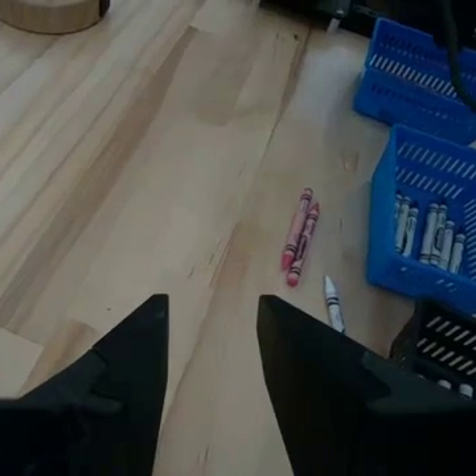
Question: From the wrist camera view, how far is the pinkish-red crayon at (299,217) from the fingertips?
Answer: 28.8 cm

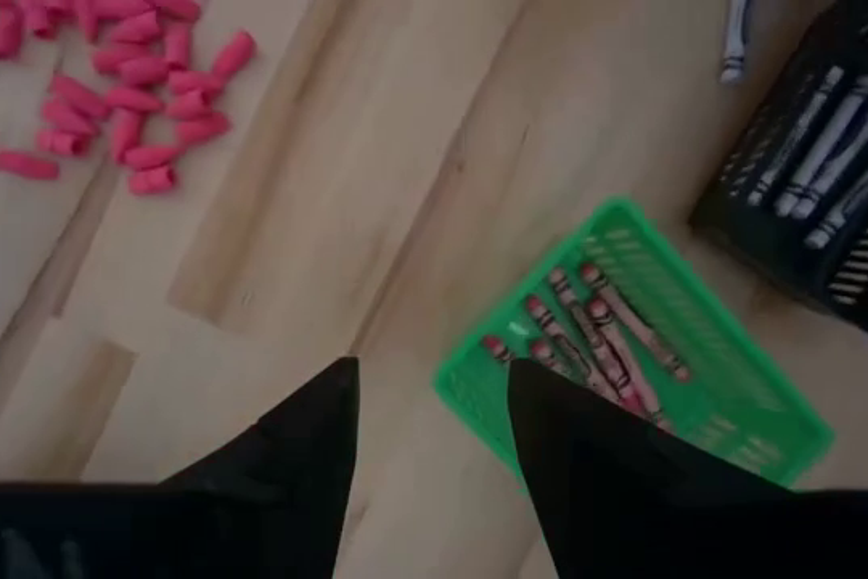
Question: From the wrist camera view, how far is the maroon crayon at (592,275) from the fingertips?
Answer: 18.5 cm

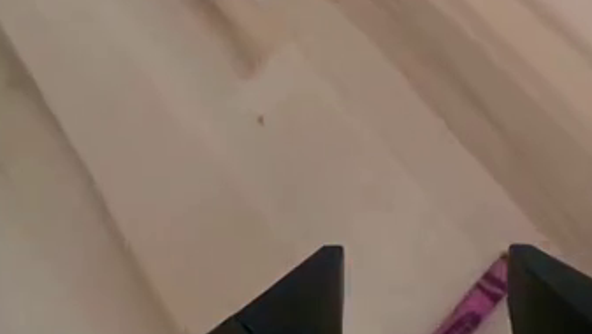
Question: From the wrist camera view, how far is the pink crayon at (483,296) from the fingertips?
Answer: 7.0 cm

